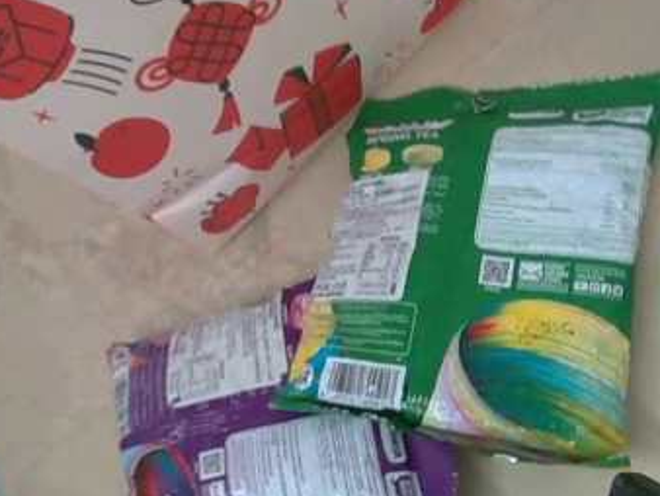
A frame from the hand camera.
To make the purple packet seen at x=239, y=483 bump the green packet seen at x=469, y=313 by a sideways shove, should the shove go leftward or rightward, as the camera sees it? rightward
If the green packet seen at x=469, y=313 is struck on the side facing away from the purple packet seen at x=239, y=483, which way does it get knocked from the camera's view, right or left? left
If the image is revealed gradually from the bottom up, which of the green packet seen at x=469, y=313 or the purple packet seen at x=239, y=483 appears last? the green packet
